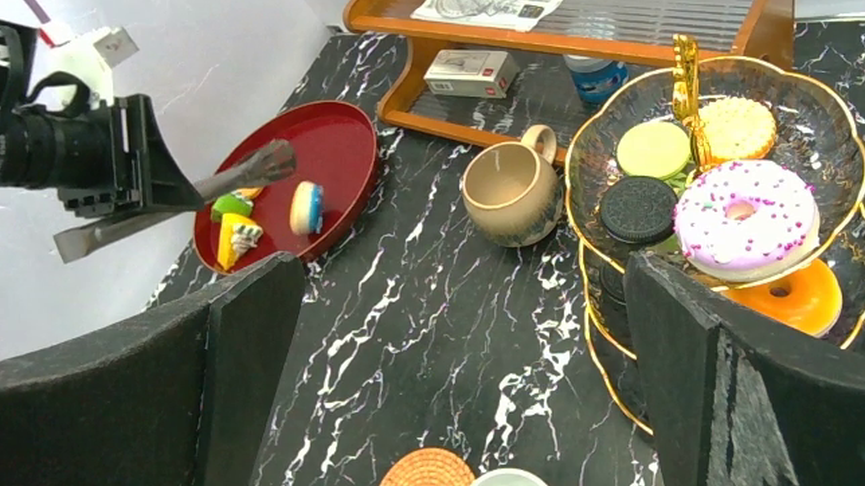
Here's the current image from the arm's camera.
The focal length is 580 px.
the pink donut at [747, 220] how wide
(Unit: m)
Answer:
0.06 m
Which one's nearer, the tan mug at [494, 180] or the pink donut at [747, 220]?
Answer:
the pink donut
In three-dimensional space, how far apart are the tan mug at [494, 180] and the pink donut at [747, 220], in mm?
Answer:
365 mm
